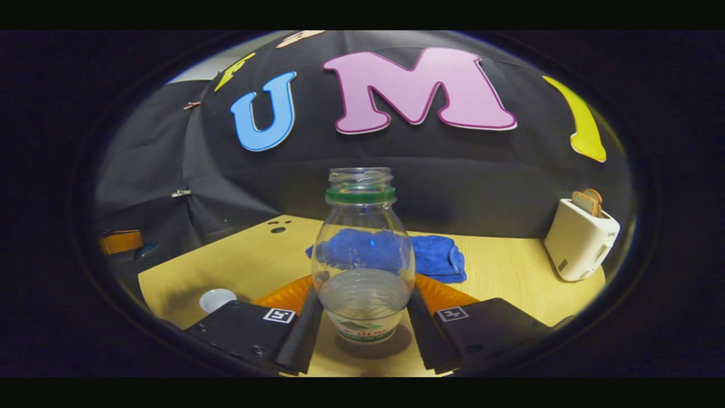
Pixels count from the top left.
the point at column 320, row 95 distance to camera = 28.0 centimeters.
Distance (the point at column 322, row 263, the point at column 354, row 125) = 34.4 centimeters.
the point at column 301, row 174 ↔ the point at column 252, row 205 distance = 27.1 centimeters.
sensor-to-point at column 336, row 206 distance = 9.2 centimeters.
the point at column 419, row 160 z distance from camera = 33.0 centimeters.
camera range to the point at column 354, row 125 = 32.2 centimeters.
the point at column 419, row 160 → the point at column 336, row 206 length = 30.3 centimeters.
